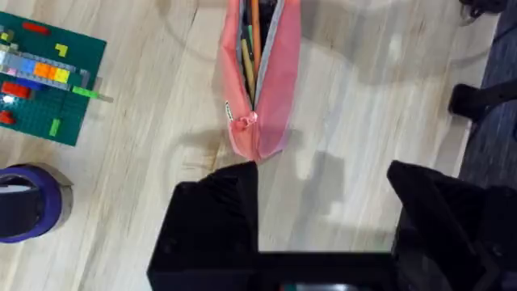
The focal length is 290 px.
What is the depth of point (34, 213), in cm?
35.6
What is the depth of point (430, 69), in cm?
44.9
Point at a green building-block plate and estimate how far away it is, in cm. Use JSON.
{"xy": [79, 55], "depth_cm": 42.9}
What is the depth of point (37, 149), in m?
0.43
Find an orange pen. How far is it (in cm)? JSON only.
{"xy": [254, 25], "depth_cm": 38.2}
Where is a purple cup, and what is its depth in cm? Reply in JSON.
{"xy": [28, 203], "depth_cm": 34.5}
